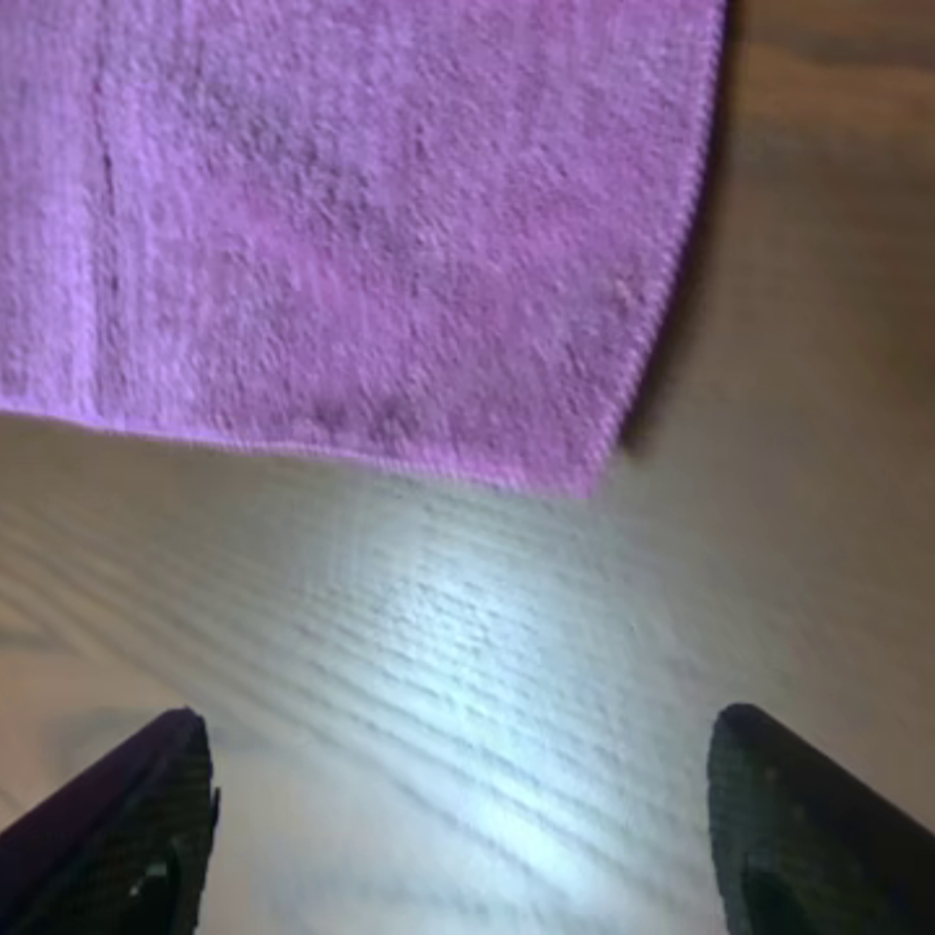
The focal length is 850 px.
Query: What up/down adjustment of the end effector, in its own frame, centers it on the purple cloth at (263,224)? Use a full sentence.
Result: In the gripper's frame, the vertical correction needed to align with the purple cloth at (263,224) is 1.4 inches up.
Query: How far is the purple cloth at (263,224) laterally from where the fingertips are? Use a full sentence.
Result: The lateral offset of the purple cloth at (263,224) from the gripper fingertips is 2.0 inches to the left.
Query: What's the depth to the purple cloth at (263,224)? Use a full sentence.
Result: The depth of the purple cloth at (263,224) is 8.9 inches.
